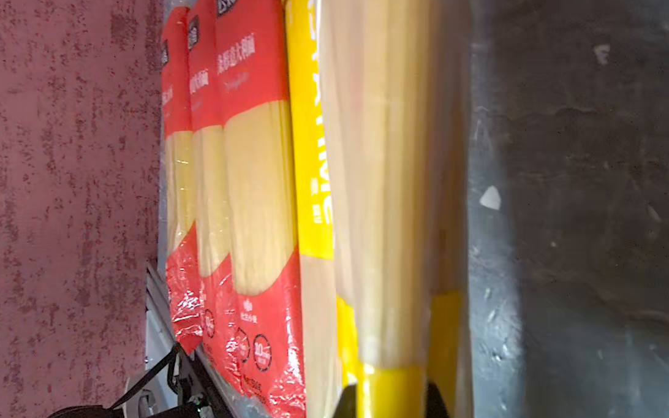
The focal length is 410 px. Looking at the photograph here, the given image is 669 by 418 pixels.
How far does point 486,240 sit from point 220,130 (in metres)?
0.223

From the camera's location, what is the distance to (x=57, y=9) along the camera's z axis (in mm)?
527

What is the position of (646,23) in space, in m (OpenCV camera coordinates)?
(0.088, -0.049, 0.104)

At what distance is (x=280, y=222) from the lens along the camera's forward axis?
0.830 ft

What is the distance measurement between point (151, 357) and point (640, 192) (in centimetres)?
67.1

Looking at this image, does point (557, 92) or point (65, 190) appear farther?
point (65, 190)

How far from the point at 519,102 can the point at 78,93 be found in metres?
0.584

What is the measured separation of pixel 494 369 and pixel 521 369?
1.2cm

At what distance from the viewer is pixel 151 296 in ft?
2.146

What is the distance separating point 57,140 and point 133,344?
0.305 m

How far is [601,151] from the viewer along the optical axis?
0.385 feet

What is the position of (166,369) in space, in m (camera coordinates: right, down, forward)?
(-0.188, 0.170, 0.519)

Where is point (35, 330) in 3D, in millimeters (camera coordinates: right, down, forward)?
(-390, 146, 614)

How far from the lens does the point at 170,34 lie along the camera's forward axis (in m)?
0.394

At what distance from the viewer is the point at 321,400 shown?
22.9 cm

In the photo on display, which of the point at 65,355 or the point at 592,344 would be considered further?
the point at 65,355

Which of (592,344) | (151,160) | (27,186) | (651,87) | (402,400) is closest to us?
(402,400)

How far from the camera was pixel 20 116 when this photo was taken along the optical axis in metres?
0.539

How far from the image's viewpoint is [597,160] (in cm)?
11.9

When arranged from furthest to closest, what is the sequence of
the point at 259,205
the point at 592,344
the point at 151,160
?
the point at 151,160 → the point at 259,205 → the point at 592,344

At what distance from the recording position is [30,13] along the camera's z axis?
515 millimetres

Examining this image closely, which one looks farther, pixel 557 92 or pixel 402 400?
pixel 557 92

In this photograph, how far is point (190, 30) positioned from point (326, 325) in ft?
0.841
